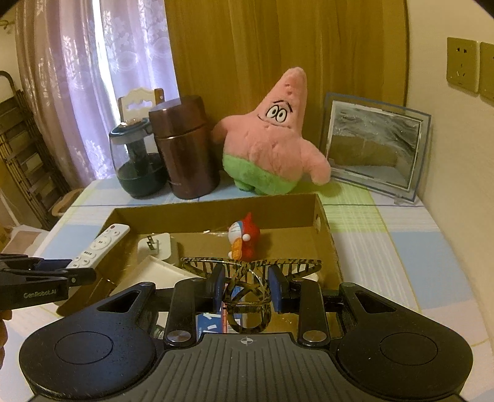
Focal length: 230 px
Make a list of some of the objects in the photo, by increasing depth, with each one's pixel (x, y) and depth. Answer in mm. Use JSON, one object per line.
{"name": "red toy figurine", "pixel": [243, 235], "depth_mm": 295}
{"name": "white power adapter", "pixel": [163, 246], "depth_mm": 319}
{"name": "cardboard box", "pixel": [291, 226], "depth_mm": 360}
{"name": "pink starfish plush toy", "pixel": [265, 151], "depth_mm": 365}
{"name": "glass photo frame", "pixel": [378, 146], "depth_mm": 374}
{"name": "brown metal thermos", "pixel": [182, 135], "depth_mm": 390}
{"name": "glass coffee pot", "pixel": [140, 169], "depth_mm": 455}
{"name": "wooden chair", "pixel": [136, 104], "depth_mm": 1031}
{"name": "wooden chair", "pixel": [61, 206], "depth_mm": 1510}

